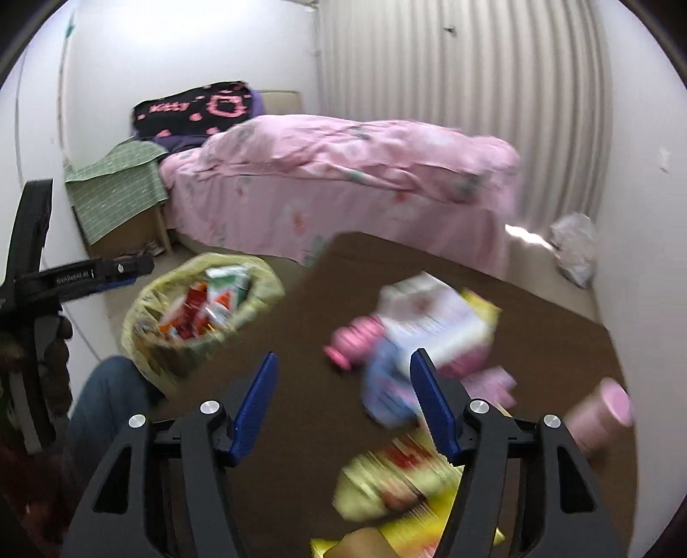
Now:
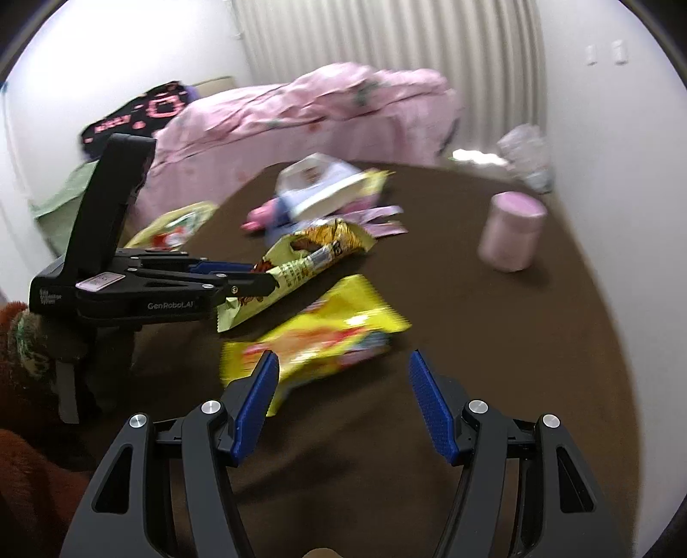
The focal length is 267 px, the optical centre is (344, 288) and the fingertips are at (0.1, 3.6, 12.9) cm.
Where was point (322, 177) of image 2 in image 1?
[435, 310]
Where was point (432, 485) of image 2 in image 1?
out of view
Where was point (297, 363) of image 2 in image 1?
out of view
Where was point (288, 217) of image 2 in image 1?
[394, 364]
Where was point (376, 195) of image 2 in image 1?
[489, 346]
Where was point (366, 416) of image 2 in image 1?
out of view
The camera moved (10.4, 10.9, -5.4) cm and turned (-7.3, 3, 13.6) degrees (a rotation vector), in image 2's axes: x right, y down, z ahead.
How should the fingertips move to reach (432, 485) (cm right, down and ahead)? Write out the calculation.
Match in image 1: out of view, so can't triangulate
Depth by eye ~ 11.1 cm
Right of the camera ~ 4.9 cm
Down from the camera ~ 10.9 cm
Offset = (right, down, depth) - fingertips = (4.9, 10.9, 11.1) - (0.1, 3.6, 12.9) = (4.8, 7.3, -1.8) cm
Between the fingers? no
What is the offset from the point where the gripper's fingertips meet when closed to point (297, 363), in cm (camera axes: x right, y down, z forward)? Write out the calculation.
Match in image 1: out of view, so can't triangulate
Depth by eye ~ 15.1 cm
Right of the camera ~ -2.7 cm
Down from the camera ~ 4.4 cm
Offset = (right, down, depth) - fingertips = (-2.7, 4.4, 15.1) - (0.1, 3.6, 12.9) = (-2.8, 0.8, 2.2) cm
Between the fingers? no
